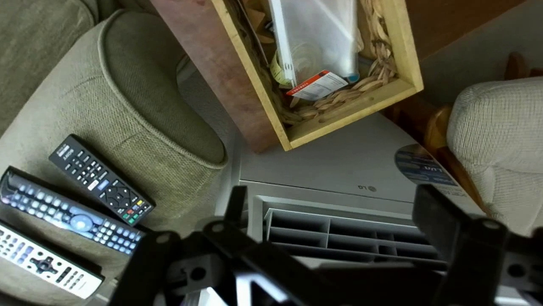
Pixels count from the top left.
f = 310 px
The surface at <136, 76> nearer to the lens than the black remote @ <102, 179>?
No.
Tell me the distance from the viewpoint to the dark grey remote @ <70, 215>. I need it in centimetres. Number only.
37.3
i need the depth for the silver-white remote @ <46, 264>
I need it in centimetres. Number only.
43.3
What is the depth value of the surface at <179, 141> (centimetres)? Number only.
40.7
